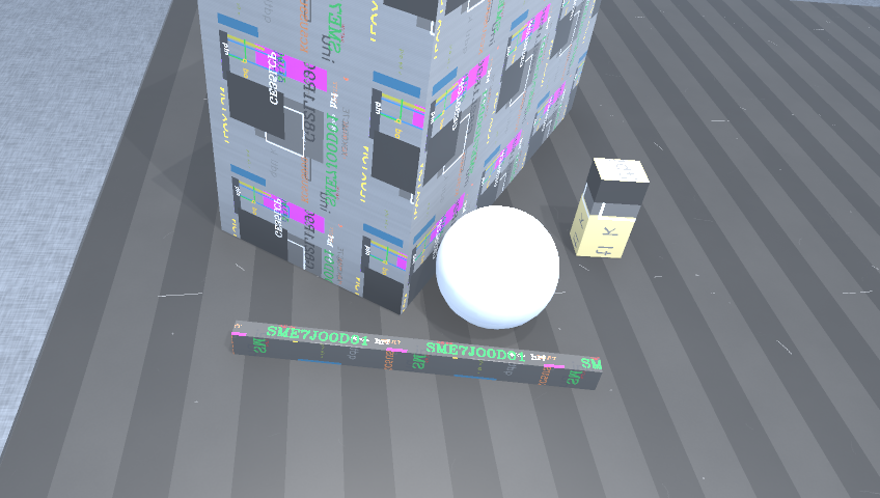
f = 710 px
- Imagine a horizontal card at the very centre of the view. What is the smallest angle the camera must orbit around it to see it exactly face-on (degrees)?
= 49
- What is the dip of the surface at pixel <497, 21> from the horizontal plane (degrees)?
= 90
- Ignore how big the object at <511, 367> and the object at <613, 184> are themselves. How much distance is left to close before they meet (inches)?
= 3.2
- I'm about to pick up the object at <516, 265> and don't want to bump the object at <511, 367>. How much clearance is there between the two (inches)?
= 0.4
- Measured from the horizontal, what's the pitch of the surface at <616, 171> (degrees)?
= 0
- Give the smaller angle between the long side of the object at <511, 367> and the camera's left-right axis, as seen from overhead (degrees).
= 2
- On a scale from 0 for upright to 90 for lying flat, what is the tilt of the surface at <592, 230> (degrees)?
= 0
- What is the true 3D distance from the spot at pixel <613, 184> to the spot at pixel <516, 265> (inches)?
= 3.4
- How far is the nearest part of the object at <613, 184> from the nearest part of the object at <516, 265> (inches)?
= 1.6
